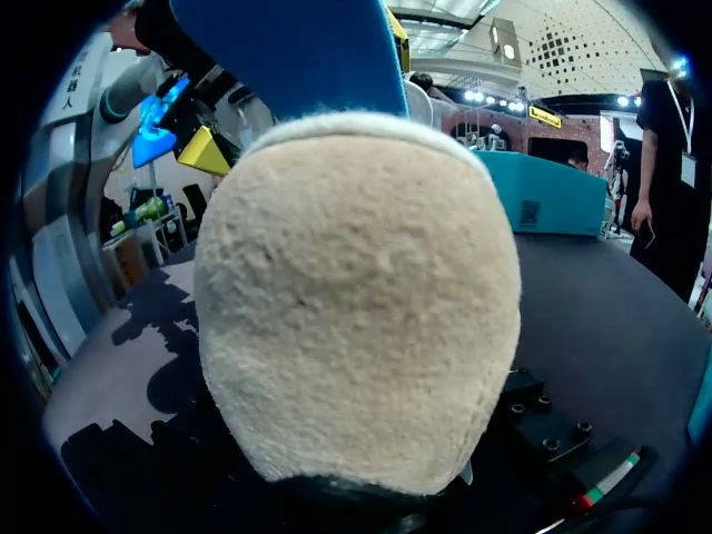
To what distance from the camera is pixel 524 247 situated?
30.0 centimetres

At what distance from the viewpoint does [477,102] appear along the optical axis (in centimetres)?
462.0

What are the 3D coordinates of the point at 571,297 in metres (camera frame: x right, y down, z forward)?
(0.213, 0.026, 0.183)

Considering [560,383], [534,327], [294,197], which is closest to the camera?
[294,197]

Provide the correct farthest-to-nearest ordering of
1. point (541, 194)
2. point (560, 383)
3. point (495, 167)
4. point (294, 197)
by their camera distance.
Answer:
point (495, 167)
point (541, 194)
point (560, 383)
point (294, 197)

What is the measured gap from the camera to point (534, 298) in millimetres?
189

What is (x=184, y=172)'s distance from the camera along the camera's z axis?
204.3 cm

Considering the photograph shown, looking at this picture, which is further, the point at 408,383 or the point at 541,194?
the point at 541,194

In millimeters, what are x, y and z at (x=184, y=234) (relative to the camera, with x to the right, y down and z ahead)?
(-1685, -354, 1580)

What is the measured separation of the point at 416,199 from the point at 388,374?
0.031 meters

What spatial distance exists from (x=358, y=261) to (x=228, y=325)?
31 millimetres

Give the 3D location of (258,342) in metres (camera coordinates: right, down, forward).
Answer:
(-0.023, 0.014, 0.042)

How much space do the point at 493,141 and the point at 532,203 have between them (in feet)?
15.198

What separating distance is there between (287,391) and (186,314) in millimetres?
229

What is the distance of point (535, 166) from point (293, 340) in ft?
1.408

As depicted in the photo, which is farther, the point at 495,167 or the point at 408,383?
the point at 495,167

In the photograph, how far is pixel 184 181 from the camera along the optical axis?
2.085 metres

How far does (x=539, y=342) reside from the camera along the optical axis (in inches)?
5.55

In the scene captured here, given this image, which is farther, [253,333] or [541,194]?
[541,194]

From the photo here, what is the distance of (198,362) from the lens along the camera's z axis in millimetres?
133

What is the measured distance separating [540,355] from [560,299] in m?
0.094

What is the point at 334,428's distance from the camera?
40mm

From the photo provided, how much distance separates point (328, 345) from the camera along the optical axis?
4.0cm
